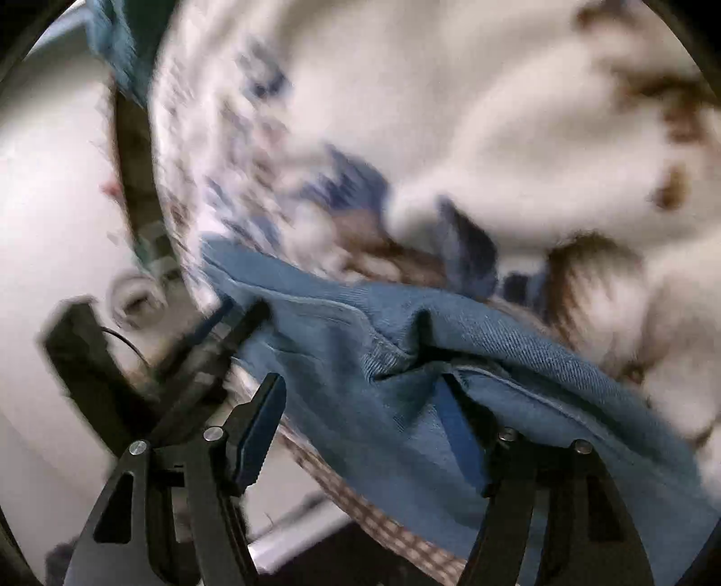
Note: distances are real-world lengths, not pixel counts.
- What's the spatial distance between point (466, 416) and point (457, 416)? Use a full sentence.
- The actual distance between point (466, 416) and point (457, 416) is close to 0.004 m.
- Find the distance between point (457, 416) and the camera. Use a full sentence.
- The depth of point (457, 416) is 0.086 m.
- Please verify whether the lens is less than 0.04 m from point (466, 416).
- no
